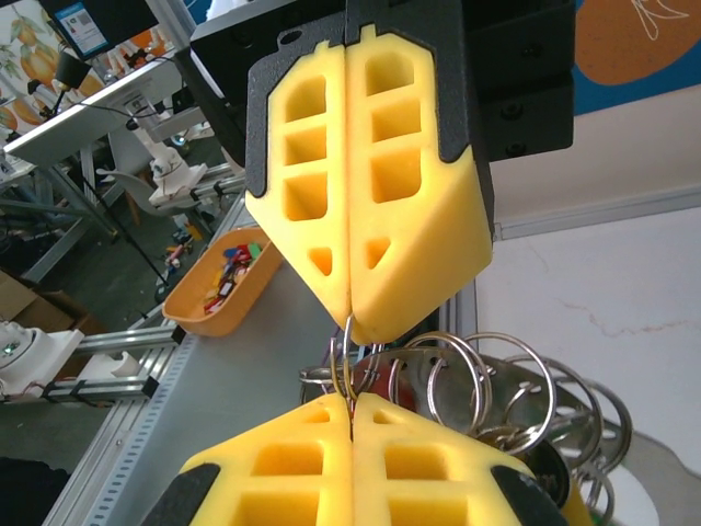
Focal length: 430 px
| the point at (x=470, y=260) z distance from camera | 93 mm |
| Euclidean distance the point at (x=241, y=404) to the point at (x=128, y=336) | 358 mm |
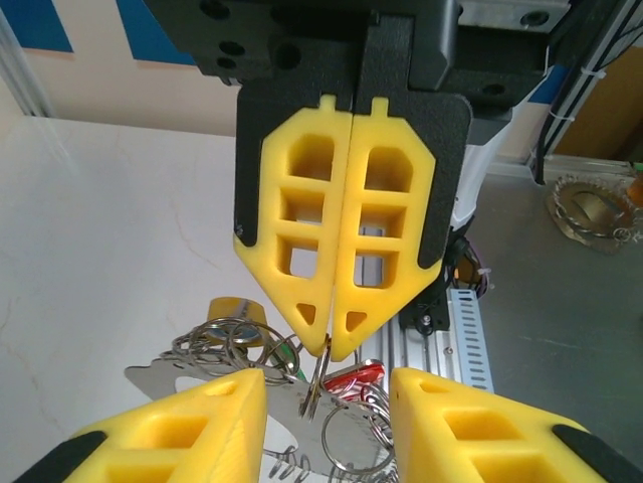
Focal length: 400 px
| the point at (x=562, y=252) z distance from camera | 659 mm |
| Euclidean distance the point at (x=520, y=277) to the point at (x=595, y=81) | 350 mm |
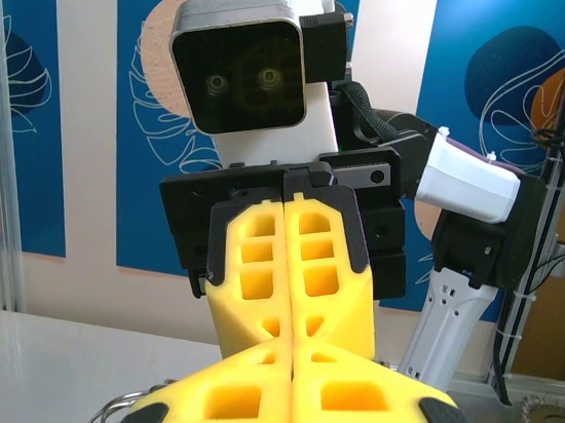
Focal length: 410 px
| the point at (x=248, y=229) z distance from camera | 139 mm |
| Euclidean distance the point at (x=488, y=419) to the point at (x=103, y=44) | 956 mm |
